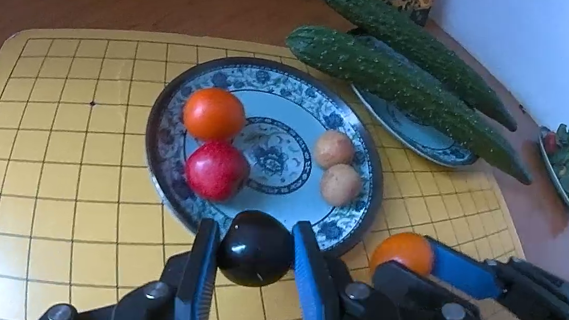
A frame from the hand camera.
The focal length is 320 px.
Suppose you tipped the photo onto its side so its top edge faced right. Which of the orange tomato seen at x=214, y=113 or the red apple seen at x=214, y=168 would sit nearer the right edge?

the orange tomato

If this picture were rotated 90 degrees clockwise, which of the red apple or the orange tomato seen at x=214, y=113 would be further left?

the red apple

